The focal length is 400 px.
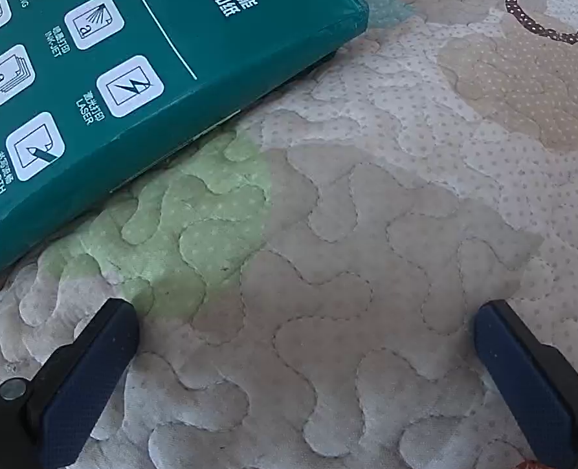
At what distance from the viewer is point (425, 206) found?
125 millimetres

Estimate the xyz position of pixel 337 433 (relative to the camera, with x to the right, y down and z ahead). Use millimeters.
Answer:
(12, 51, 93)

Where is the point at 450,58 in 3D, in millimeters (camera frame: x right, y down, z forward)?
(78, -84, 167)

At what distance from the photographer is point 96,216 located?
132mm

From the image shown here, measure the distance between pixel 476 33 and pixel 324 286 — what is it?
167 mm

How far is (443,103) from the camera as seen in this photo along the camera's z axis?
0.150 m

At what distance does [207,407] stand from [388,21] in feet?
0.664

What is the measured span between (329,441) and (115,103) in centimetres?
12.2

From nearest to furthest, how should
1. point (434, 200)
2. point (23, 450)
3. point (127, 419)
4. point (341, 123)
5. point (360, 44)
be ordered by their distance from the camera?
1. point (23, 450)
2. point (127, 419)
3. point (434, 200)
4. point (341, 123)
5. point (360, 44)

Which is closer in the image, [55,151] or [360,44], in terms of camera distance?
[55,151]

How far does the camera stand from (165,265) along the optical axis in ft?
0.394

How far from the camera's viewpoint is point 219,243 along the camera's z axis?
12.3 cm

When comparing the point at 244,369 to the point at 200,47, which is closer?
the point at 244,369

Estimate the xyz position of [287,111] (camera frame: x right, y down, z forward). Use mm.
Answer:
(-1, -49, 153)

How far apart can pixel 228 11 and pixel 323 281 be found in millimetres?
105

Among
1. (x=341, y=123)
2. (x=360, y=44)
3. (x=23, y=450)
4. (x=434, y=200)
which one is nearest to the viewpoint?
(x=23, y=450)

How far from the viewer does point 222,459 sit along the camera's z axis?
9.0cm

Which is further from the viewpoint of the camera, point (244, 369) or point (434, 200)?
point (434, 200)

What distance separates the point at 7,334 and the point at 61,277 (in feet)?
0.099

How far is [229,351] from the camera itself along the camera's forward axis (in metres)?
0.105

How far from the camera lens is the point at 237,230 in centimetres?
12.5

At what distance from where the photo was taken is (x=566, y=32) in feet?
0.594

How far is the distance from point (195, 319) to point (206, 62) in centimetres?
8.7
